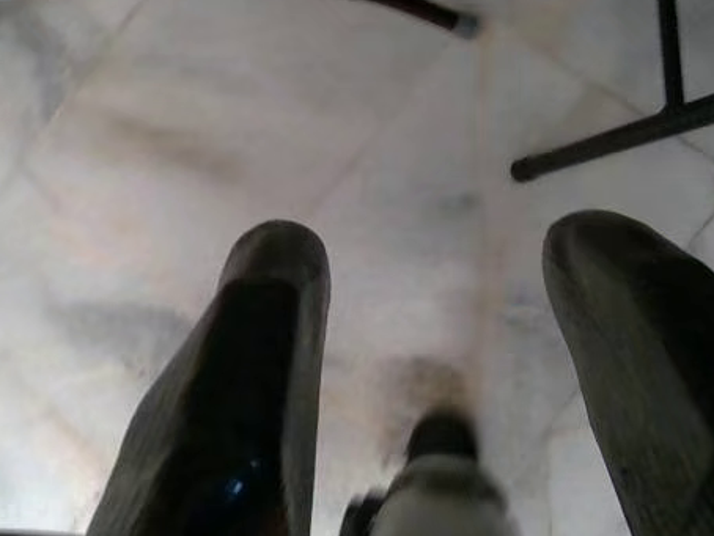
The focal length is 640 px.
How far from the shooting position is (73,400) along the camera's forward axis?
27.18 inches

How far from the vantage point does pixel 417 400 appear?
63.6 centimetres

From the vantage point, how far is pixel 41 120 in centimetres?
71.6

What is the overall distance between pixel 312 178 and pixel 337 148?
41 millimetres

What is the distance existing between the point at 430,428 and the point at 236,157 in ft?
1.117

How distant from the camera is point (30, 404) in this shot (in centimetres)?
69.9

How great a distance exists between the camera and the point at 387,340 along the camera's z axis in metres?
0.644

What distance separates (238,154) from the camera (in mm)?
674

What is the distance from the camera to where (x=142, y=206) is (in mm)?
686

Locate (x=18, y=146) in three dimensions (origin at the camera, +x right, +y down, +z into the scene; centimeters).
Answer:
(-39.1, -13.9, 71.9)

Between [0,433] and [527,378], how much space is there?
565 millimetres

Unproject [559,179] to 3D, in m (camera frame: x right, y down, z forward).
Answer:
(0.200, -0.087, 0.628)

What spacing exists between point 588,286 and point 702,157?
618mm

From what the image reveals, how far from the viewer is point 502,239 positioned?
2.074 ft

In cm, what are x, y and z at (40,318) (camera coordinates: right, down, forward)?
(-34.9, 5.5, 70.1)

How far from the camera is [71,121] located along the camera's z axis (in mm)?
709

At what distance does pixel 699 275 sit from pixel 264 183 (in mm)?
616

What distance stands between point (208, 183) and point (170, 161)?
0.051 m
